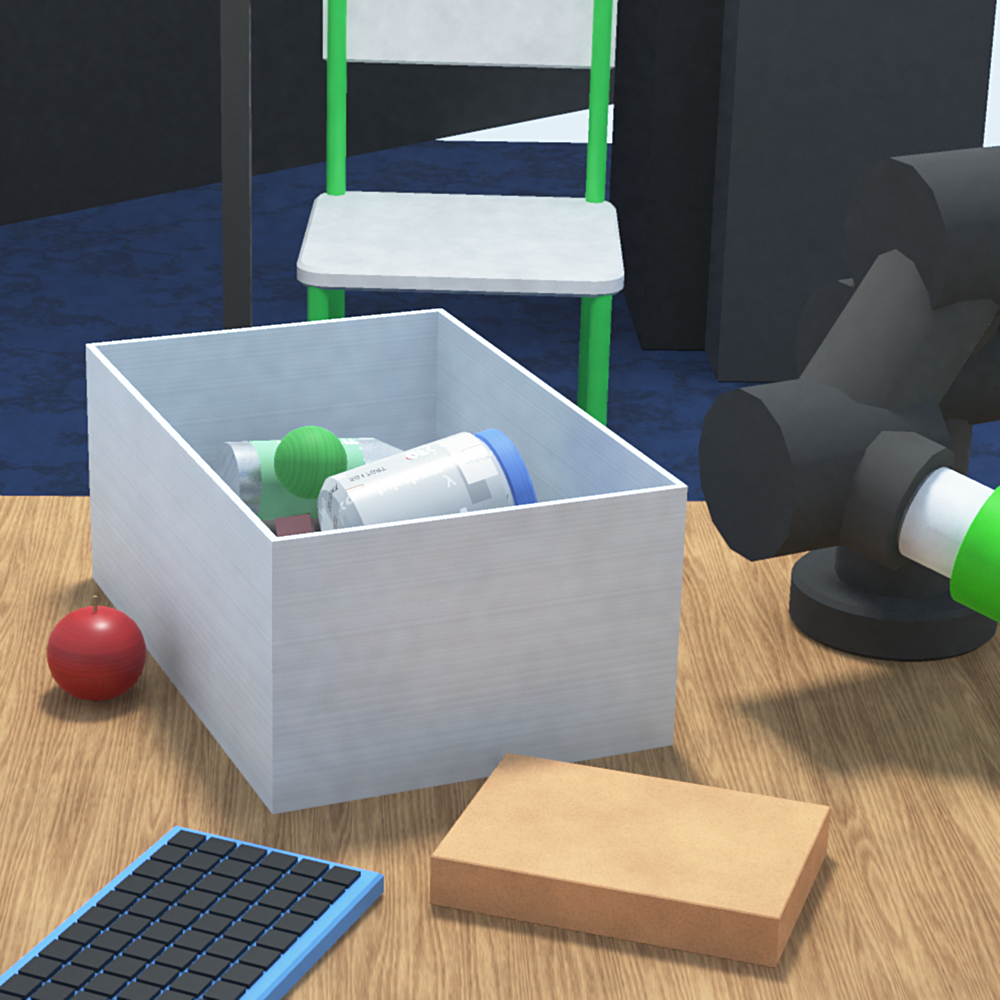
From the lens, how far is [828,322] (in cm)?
177.6

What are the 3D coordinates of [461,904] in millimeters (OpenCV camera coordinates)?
(-21, 219, 1475)

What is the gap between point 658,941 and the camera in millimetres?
1445

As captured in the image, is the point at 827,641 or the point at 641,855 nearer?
the point at 641,855

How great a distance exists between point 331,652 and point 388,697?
0.161 ft

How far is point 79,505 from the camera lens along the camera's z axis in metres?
2.027

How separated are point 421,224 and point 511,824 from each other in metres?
2.409

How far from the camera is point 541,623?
5.268 ft

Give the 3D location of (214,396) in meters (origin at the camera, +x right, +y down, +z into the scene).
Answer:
(-0.198, -0.072, 1.885)

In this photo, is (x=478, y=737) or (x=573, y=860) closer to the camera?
(x=573, y=860)

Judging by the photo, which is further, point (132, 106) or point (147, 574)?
point (132, 106)

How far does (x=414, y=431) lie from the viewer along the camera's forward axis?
6.424 feet

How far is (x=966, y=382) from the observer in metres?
1.755

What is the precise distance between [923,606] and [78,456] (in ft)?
8.620

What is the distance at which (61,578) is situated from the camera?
6.217 feet

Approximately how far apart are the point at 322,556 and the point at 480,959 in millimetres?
249

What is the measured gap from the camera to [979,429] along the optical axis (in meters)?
4.492
